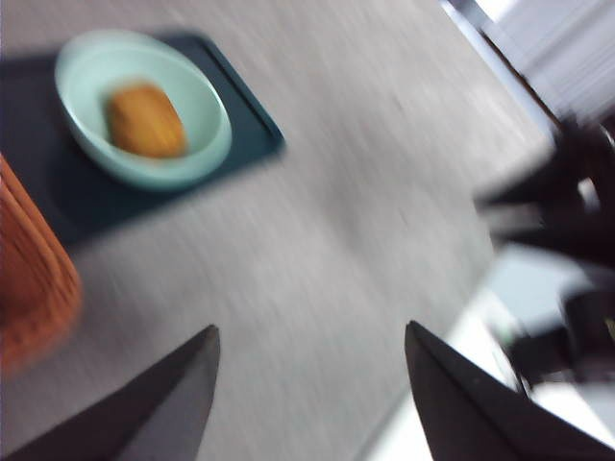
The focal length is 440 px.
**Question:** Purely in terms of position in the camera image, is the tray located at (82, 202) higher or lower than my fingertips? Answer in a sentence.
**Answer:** The tray located at (82, 202) is higher in the camera image.

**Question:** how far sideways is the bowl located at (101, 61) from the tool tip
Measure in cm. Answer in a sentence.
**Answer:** The lateral offset of the bowl located at (101, 61) from the gripper fingertips is 17.3 centimeters left.

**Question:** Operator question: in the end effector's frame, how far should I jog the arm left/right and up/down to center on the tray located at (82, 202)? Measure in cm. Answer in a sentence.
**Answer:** The sideways and vertical offset from the gripper's axis to the tray located at (82, 202) is 17.6 centimeters left and 2.4 centimeters down.

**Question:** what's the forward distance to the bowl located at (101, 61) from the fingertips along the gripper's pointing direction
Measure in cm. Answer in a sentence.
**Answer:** Measured along the approach axis, the fingertips are short of the bowl located at (101, 61) by 27.3 centimeters.

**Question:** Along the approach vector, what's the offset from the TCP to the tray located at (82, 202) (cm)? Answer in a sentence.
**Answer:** Moving straight along its axis, the tool tip reaches the level of the tray located at (82, 202) after 21.1 centimeters.

